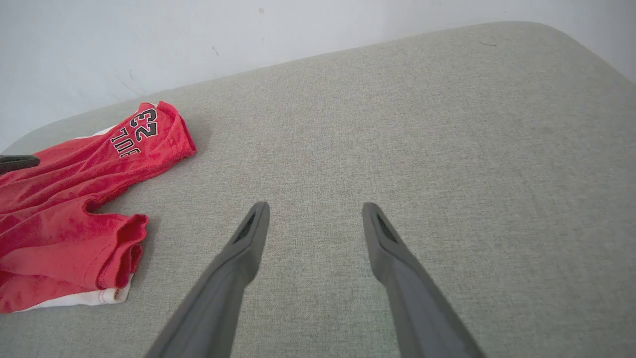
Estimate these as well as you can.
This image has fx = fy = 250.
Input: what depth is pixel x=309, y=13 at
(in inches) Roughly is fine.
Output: 18 in
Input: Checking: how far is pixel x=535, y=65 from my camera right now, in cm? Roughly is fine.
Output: 26 cm
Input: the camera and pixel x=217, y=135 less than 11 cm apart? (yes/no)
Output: no
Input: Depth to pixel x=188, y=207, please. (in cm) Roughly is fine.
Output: 23 cm
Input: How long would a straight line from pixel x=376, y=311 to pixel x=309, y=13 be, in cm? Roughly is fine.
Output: 50 cm
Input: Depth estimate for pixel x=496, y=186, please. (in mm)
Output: 181 mm
